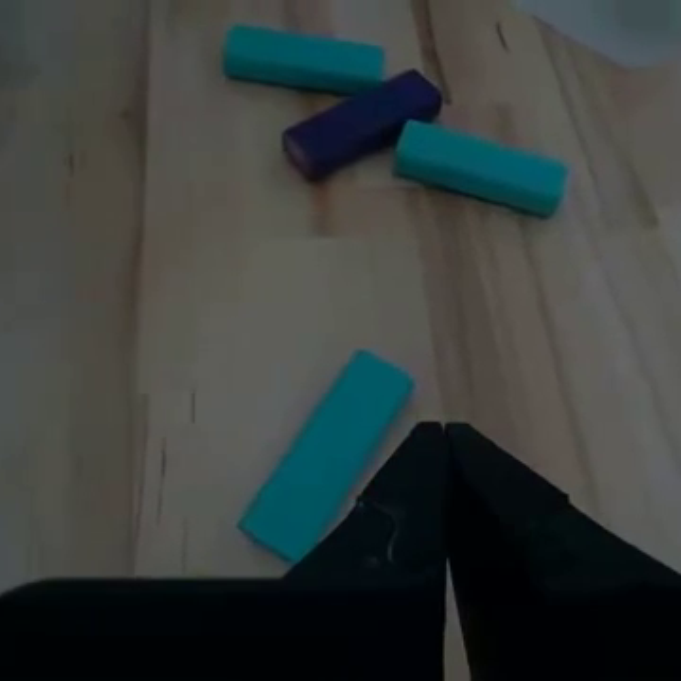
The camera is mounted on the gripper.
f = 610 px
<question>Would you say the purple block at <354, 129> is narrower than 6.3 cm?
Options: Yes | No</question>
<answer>Yes</answer>
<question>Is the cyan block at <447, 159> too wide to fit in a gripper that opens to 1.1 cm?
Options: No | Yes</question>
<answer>Yes</answer>
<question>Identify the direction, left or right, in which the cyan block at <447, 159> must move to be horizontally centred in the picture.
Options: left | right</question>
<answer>left</answer>
